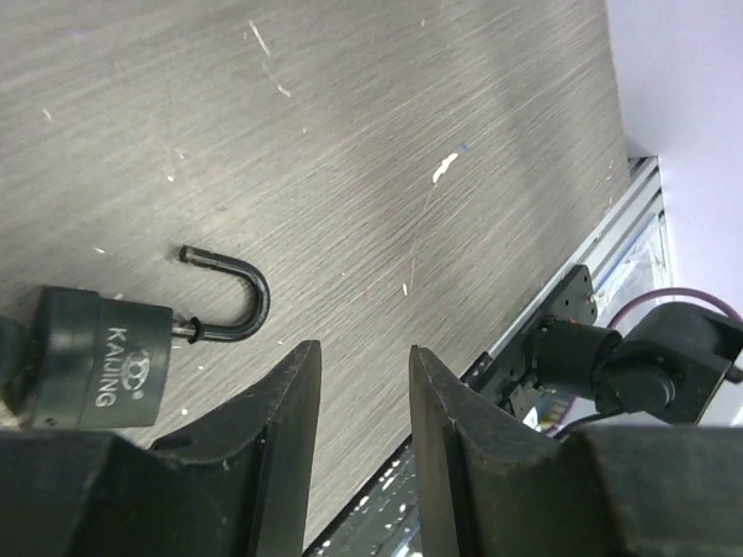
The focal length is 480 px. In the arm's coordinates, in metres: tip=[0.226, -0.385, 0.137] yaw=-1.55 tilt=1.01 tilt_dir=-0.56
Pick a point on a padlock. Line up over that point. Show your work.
Padlock: pixel (100, 365)
Where the gripper would land: (205, 313)
Offset right in the image ≈ -0.053 m
Offset up in the image ≈ -0.014 m
Image right, in the arm's axes = (cos(yaw), sin(yaw)) = (cos(-1.55), sin(-1.55)) = (0.021, -1.000)
Image up, in the arm's axes = (-sin(yaw), cos(yaw)) = (1.000, 0.021)
Move = offset right × image right + offset up × image up = -0.053 × (0.021, -1.000) + (-0.014) × (1.000, 0.021) = (-0.015, 0.053) m
New position = tip + move = (0.226, -0.385) + (-0.015, 0.053) = (0.211, -0.332) m
Length of the move = √((-0.015)² + 0.053²) = 0.055 m
Lined up before the move (within 0.02 m)? 0.055 ≥ 0.02, so no
